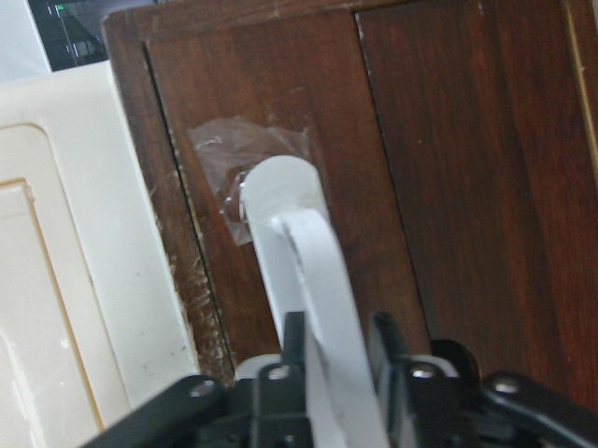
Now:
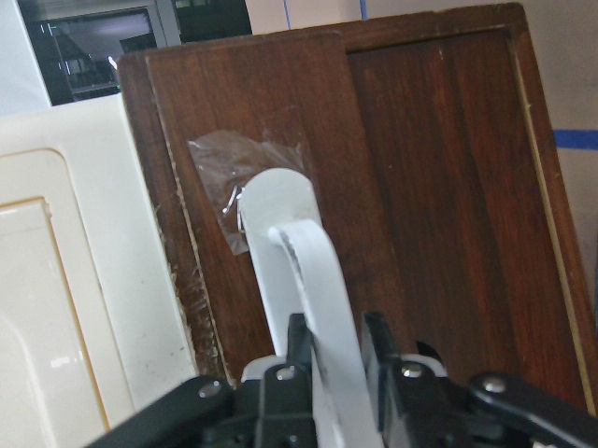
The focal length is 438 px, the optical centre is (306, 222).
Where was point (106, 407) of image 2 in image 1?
[101, 409]
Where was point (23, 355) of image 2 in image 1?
[9, 355]
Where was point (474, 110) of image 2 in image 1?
[518, 74]
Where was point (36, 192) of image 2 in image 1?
[16, 174]
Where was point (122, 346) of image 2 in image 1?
[118, 346]
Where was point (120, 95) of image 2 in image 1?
[108, 61]
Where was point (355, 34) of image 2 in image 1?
out of view
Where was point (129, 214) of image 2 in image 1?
[121, 198]
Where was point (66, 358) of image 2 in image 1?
[56, 359]
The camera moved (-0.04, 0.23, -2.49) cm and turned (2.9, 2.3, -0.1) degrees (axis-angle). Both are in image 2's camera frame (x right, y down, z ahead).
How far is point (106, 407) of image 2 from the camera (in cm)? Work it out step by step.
In image 1: (101, 409)
Lens distortion: small
Without the rotation = (101, 409) rotated by (-2.9, -2.3, 0.1) degrees = (74, 440)
Shift in y = 440 - 407 = 33 px
Pixels from centre = 440 - 222 = 218 px
Depth = (focal length * move down - pixels from centre * move ahead) / shift = (438 * 0.23 - 218 * (-2.49)) / 33 = (100.74 - (-542.82)) / 33 = 643.56 / 33 = 19.5 cm
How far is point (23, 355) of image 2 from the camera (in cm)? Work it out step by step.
In image 1: (9, 355)
Lens distortion: small
Without the rotation = (9, 355) rotated by (-2.9, -2.3, 0.1) degrees = (-23, 383)
Shift in x = -23 - 23 = -46 px
Pixels from centre = -23 - 306 = -329 px
Depth = (focal length * move right - pixels from centre * move ahead) / shift = (438 * (-0.04) - (-329) * (-2.49)) / (-46) = (-17.52 - 819.21) / (-46) = -836.73 / (-46) = 18.2 cm
